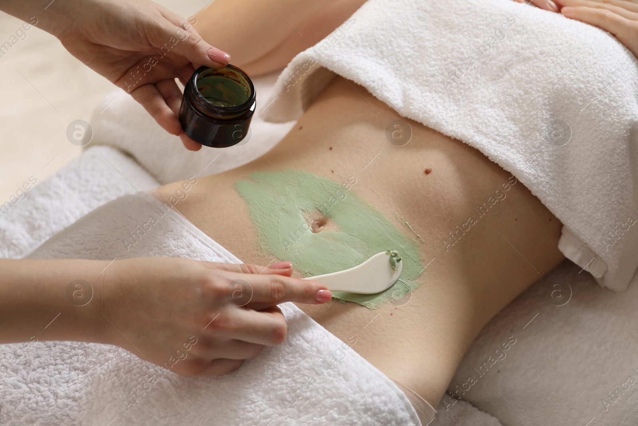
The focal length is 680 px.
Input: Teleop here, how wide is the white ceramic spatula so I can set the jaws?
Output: 2.2 cm
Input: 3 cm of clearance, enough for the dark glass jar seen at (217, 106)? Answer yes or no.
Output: no
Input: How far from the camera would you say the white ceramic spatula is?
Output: 49.7 cm
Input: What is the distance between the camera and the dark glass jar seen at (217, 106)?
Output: 49.9 cm
